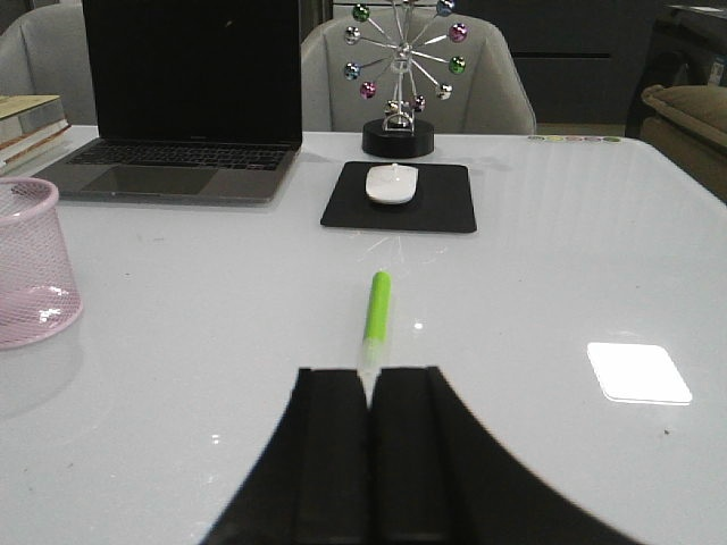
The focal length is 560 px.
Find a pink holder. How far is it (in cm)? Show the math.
Position in the image: (39, 294)
Endpoints: (40, 179), (40, 338)
Size in pixels = 338 - 179 = 159 px
True size ≈ 12.0 cm
Distance from the camera = focal length · true size / size in pixels = 560 · 12.0 / 159 = 42.3 cm
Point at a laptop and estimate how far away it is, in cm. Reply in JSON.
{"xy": [195, 78], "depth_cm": 79.1}
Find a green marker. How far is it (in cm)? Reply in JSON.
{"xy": [375, 334], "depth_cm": 40.0}
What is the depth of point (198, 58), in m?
0.781
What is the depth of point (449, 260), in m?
0.523
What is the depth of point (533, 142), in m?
0.847
